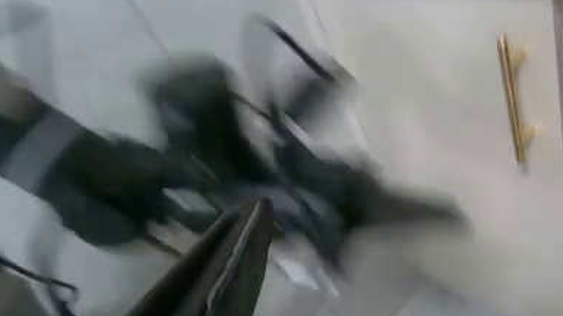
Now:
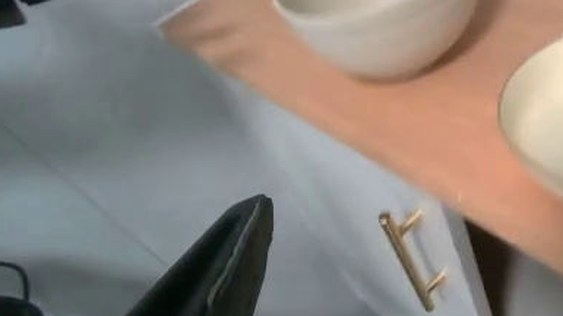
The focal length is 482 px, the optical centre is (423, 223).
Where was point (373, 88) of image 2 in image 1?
out of view
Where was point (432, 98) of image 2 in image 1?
out of view
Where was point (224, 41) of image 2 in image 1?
out of view
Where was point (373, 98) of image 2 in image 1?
out of view
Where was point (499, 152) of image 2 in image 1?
out of view
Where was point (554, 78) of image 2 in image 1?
out of view
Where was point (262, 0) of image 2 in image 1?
out of view
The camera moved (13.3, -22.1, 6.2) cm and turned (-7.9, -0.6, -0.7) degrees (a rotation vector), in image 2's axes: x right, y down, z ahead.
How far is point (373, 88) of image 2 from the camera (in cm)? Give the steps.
Match in image 1: out of view, so can't triangulate
Depth by eye ≈ 33.4 cm
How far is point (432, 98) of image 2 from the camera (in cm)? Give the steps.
Match in image 1: out of view, so can't triangulate
Depth by eye ≈ 31.3 cm
